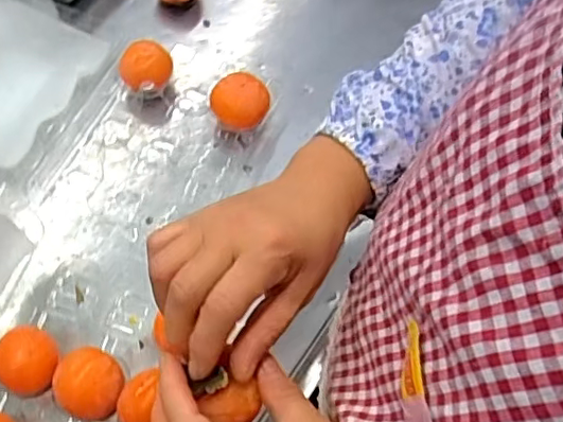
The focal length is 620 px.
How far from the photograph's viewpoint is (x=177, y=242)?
0.331 m

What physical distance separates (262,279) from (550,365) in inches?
5.50

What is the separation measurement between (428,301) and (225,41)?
0.504m

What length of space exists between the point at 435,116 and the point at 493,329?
0.185 m

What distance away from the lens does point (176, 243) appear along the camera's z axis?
1.086 feet

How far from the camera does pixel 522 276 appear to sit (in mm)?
232

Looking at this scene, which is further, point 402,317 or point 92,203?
point 92,203

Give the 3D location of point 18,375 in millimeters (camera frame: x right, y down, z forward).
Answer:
(-204, 128, 455)

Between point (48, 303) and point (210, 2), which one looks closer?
point (48, 303)

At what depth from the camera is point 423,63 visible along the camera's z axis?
1.296 ft

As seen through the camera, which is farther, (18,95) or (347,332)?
(18,95)

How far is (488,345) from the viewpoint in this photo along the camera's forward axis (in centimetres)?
23.1

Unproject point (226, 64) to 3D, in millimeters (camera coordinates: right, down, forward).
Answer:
(-65, -166, 705)

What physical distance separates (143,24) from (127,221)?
25.2 centimetres

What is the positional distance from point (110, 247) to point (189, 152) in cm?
12.6

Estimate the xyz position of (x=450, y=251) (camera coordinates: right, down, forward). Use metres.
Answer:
(0.068, 0.017, 0.266)

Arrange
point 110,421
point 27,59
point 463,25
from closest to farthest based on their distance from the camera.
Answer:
1. point 463,25
2. point 110,421
3. point 27,59

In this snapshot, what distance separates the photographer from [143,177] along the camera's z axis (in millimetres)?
582

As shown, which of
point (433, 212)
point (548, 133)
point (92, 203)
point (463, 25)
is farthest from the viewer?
point (92, 203)

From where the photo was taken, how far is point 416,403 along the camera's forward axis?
0.268m

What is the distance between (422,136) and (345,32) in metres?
0.362

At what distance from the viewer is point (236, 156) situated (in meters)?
0.596

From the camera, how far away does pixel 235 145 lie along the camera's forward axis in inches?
23.43
